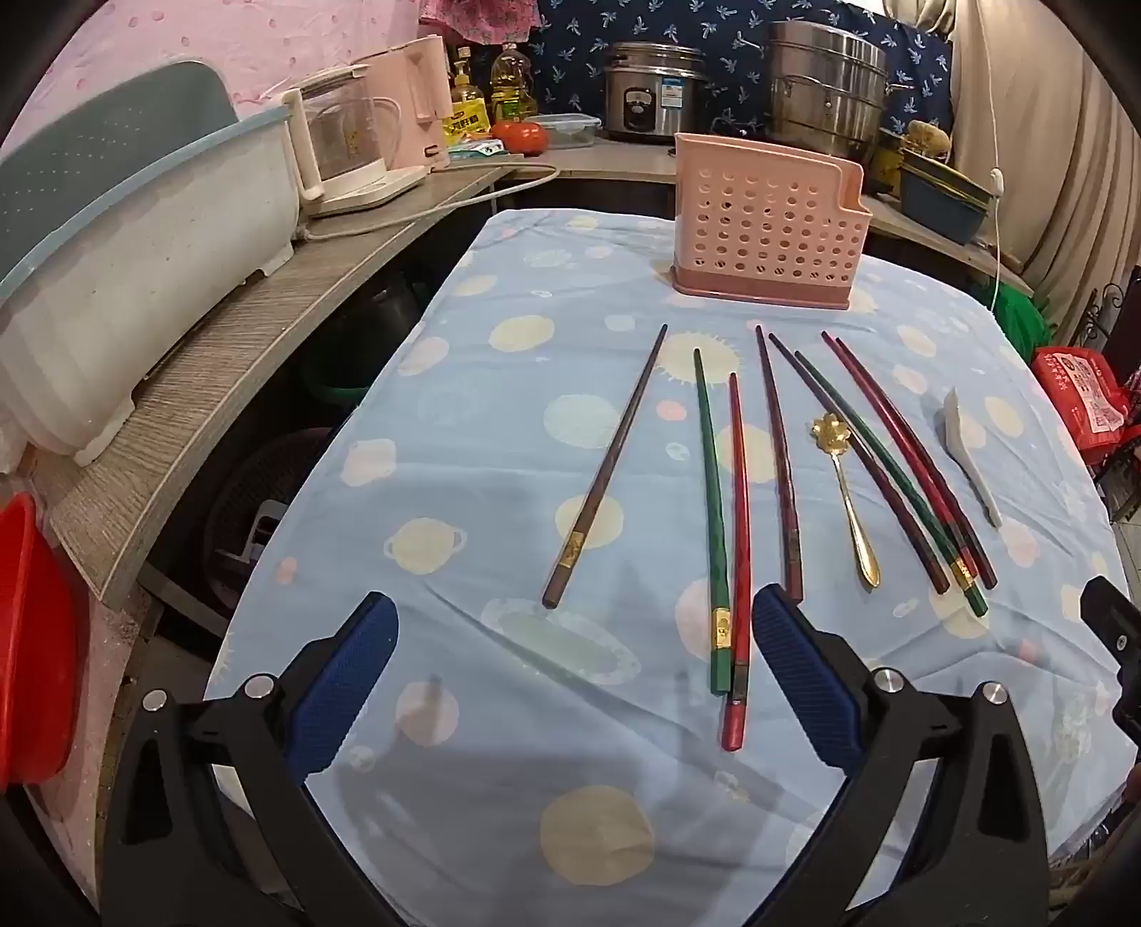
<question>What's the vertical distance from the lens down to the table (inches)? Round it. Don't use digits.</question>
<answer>eight inches</answer>
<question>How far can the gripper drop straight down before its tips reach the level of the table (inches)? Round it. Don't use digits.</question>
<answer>three inches</answer>
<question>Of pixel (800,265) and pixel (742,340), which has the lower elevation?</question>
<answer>pixel (742,340)</answer>
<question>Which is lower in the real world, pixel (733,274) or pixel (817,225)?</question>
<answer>pixel (733,274)</answer>
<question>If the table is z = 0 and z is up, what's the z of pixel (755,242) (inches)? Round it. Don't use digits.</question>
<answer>two inches</answer>
